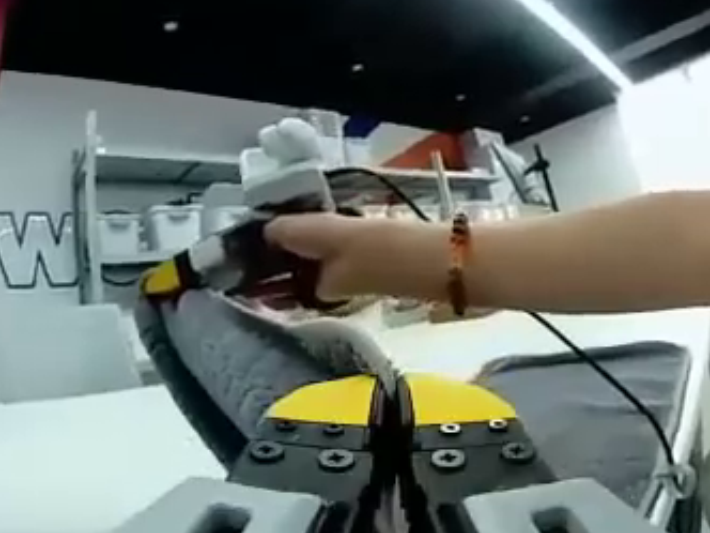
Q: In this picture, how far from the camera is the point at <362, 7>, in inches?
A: about 107.8 inches
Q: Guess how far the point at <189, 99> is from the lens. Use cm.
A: about 304.4 centimetres
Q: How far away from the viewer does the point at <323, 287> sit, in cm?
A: about 35.6 centimetres
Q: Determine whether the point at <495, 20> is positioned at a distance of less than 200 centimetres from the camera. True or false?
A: false
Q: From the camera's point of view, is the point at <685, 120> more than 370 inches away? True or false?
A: false
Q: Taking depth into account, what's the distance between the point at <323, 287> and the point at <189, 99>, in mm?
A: about 3195 millimetres
